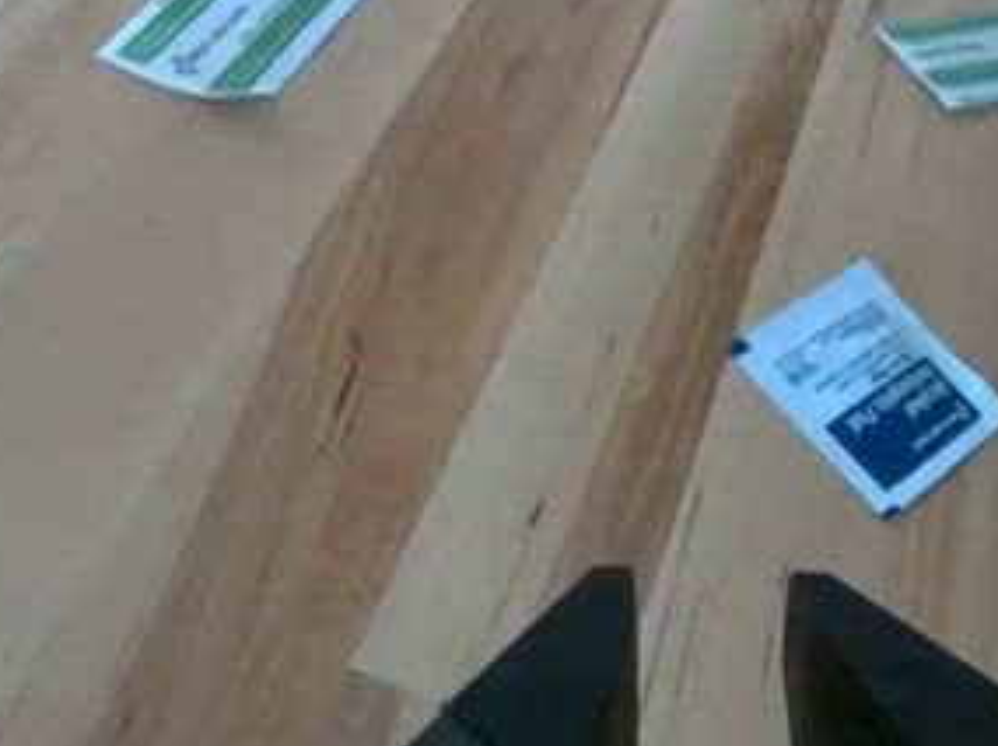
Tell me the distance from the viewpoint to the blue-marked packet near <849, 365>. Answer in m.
0.252 metres
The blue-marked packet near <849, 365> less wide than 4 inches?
yes
